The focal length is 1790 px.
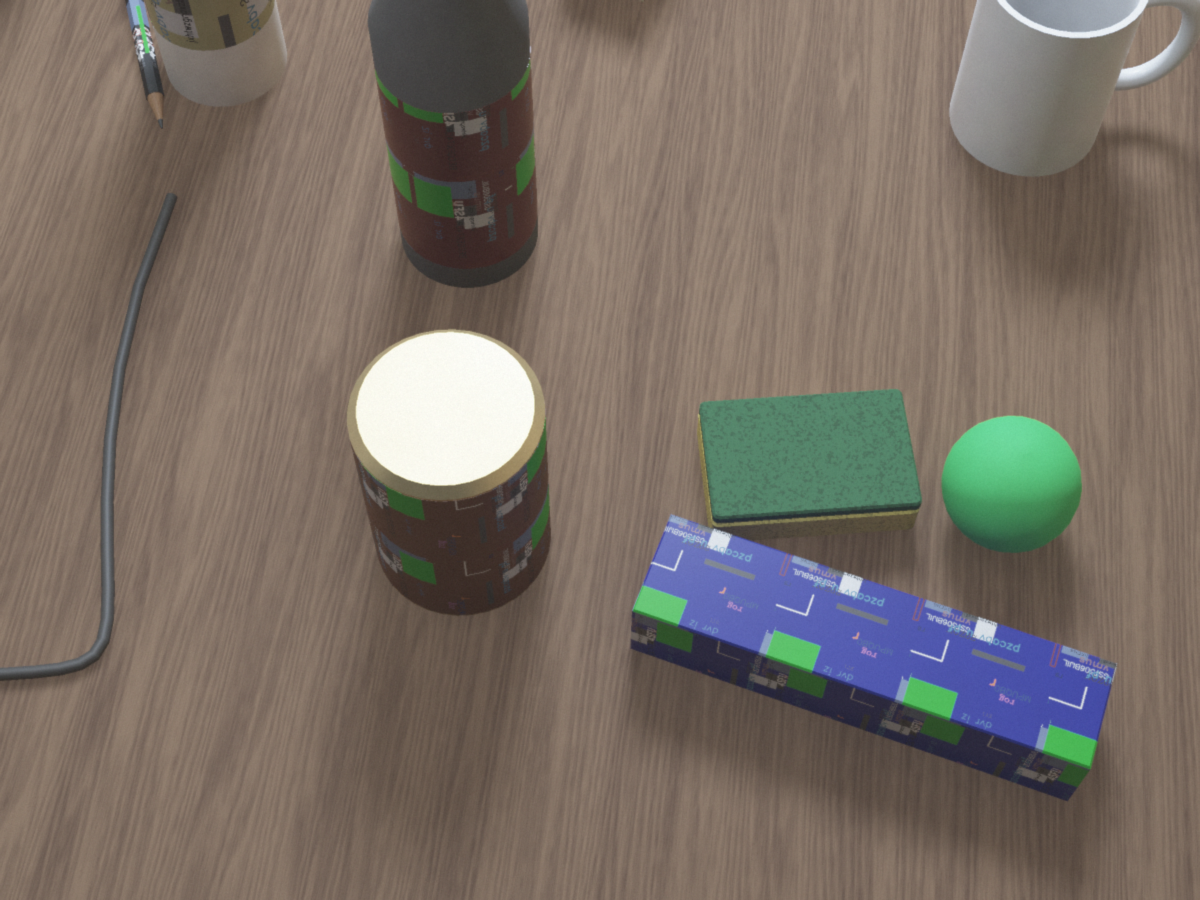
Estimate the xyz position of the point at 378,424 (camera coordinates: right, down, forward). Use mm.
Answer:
(-82, -9, 661)

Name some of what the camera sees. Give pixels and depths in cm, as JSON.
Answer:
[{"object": "sponge", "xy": [808, 465], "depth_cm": 75.0}, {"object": "can", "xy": [453, 469], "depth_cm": 65.1}]

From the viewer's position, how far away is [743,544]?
71.6 centimetres

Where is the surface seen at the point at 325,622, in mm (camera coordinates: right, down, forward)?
(-114, 71, 741)

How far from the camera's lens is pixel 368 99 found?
2.884ft

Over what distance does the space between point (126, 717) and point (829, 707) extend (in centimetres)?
28.2

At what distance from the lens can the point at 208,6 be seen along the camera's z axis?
0.817 m

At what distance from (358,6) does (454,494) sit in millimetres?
361

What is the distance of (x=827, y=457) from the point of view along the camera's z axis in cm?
75.2

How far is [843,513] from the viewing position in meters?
0.743

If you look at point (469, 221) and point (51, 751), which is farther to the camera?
point (469, 221)

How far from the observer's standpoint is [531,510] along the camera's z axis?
69.3 centimetres

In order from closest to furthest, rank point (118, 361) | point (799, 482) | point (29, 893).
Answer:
point (29, 893) < point (799, 482) < point (118, 361)

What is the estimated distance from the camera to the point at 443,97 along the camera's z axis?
27.92 inches

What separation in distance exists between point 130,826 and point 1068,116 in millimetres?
513

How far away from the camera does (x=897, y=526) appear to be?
758 mm

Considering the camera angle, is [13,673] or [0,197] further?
[0,197]

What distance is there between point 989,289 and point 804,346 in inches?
3.64
